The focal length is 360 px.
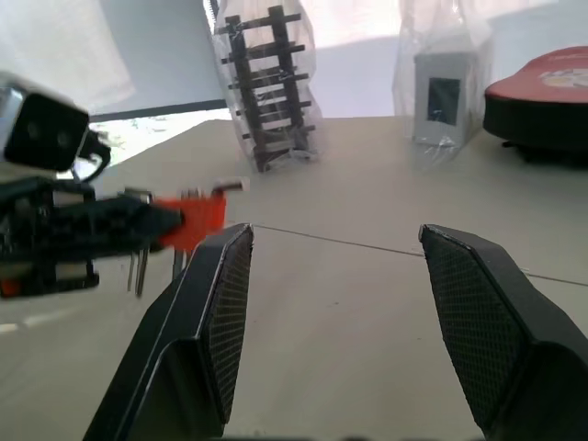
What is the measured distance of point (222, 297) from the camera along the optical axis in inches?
2.70

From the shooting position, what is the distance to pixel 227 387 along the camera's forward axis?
0.070 meters

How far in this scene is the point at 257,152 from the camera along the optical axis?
0.556m

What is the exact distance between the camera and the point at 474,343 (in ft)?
0.237

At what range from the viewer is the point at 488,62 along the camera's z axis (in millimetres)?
506

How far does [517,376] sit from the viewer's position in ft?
0.197

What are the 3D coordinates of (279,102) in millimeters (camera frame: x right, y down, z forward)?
(-14, -171, 527)

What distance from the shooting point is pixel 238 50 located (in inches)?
19.99

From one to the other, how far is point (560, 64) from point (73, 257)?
57.8cm

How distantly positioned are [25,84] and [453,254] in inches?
8.21

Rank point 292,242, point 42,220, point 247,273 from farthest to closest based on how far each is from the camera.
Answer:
point 292,242 → point 42,220 → point 247,273

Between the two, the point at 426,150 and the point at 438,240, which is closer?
the point at 438,240

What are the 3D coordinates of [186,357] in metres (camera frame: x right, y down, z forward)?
(-0.017, 0.023, 0.060)

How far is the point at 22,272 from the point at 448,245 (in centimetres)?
20.7

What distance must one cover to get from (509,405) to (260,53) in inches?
20.18

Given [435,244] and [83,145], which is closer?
[435,244]

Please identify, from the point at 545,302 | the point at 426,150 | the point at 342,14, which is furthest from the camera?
the point at 342,14

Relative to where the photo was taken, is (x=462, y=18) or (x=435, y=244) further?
(x=462, y=18)

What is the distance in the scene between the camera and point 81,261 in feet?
0.620

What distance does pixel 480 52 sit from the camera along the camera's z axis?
466 mm

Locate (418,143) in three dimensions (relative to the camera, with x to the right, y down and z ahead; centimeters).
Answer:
(18.0, -10.6, 50.4)

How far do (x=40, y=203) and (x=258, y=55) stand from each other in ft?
1.315
